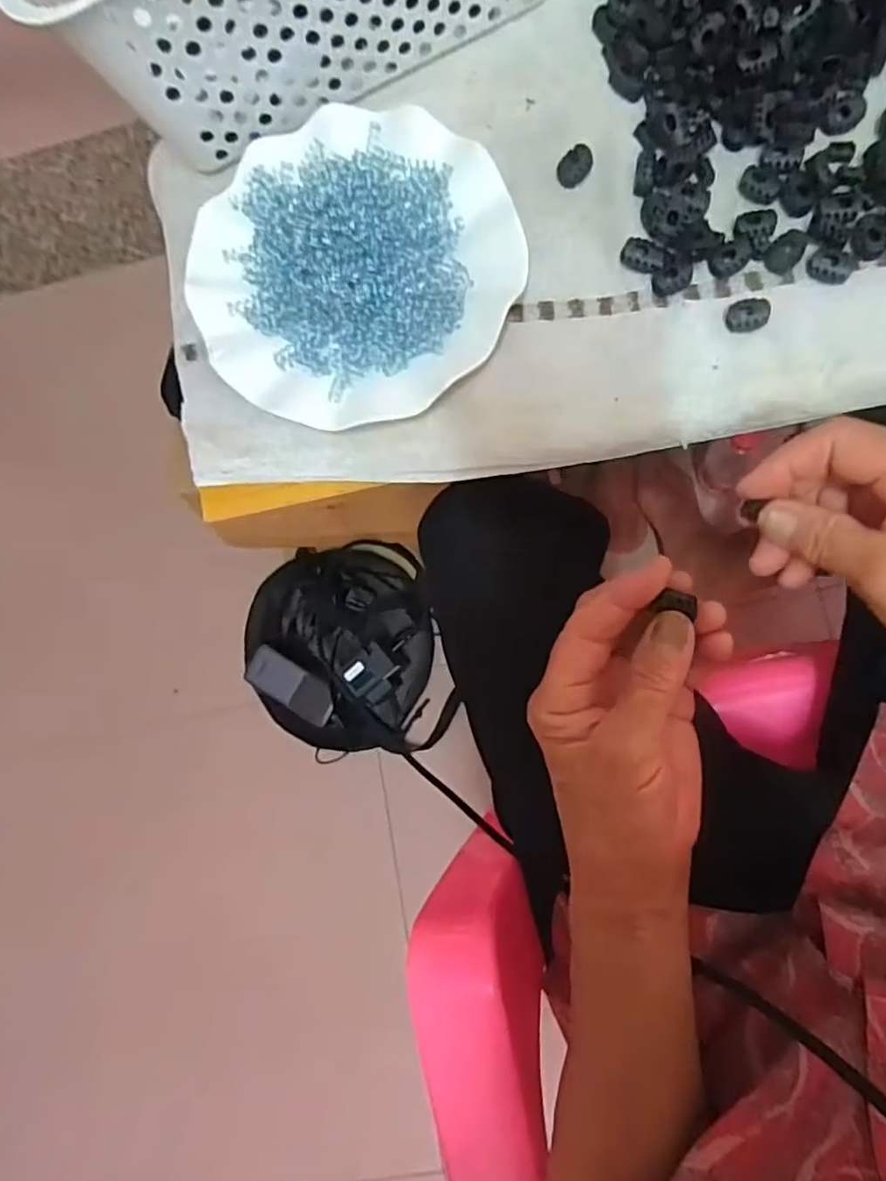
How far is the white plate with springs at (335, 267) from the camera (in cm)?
34.5
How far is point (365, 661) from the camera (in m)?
0.78
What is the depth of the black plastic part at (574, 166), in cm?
35.5
